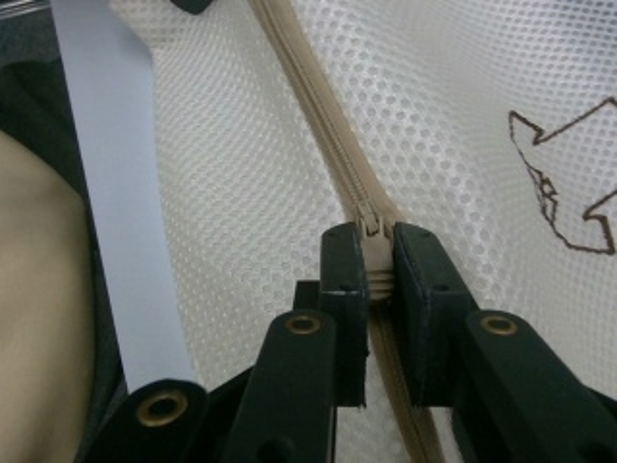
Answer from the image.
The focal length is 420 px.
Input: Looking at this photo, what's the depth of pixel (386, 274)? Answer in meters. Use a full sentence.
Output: Pixel (386, 274) is at a depth of 0.093 meters.
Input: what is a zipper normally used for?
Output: opening and closing fabric
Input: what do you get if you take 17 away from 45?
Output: 45 minus 17 is 28.
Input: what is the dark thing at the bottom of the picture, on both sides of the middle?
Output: a robot gripper
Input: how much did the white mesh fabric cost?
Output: can't tell from the photo
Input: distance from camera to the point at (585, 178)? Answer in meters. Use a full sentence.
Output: The point at (585, 178) lies at roughly 0.150 meters from the camera.
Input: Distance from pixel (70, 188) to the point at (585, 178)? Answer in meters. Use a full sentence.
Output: Between the point at (585, 178) and pixel (70, 188), the distance is 0.257 meters.
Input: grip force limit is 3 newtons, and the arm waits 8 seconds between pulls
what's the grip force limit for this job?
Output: 3 newtons
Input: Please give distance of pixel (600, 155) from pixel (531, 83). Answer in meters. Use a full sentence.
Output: The direct distance between pixel (600, 155) and pixel (531, 83) works out to 0.039 meters.
